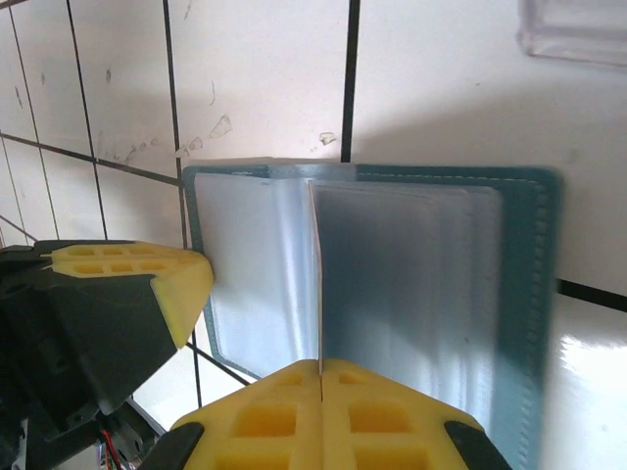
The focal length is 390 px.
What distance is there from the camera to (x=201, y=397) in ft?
0.796

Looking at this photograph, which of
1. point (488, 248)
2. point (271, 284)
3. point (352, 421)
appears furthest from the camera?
point (271, 284)

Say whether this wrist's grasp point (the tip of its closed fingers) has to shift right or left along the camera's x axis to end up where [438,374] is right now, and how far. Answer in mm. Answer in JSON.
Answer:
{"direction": "right", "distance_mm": 39}

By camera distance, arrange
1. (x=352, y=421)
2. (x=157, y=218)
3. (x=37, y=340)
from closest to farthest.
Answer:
1. (x=352, y=421)
2. (x=37, y=340)
3. (x=157, y=218)

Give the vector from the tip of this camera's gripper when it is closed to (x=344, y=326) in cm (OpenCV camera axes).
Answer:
(1.0, -0.2, 5.2)

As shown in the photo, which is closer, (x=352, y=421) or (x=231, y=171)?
(x=352, y=421)

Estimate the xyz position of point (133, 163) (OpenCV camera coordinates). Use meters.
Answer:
(-0.103, -0.044, 0.222)

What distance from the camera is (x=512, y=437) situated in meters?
0.113

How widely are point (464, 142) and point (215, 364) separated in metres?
0.181

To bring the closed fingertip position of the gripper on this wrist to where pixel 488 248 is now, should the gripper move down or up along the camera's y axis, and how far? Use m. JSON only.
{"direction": "up", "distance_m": 0.032}

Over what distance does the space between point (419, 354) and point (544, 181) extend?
0.218 feet

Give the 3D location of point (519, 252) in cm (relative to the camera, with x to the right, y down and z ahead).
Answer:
(5.4, 0.3, 10.1)

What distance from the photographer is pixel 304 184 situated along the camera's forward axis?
14.1 cm

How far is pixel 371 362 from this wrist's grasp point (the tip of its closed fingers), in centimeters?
5.3

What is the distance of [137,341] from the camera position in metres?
0.149

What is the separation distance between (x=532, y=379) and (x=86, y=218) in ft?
0.977

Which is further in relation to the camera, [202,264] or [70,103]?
[70,103]

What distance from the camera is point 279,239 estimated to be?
158 millimetres

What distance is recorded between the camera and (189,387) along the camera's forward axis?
249 millimetres

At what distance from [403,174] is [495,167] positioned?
0.026 metres

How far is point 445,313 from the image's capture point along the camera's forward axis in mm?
119

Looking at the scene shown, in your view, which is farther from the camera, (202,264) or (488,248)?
(202,264)

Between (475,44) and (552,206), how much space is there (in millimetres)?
45

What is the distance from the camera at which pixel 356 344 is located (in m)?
0.143

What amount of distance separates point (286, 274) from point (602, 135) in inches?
4.45

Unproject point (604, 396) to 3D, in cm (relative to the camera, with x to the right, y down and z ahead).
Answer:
(7.5, 4.0, 9.8)

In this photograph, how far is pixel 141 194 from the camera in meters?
0.225
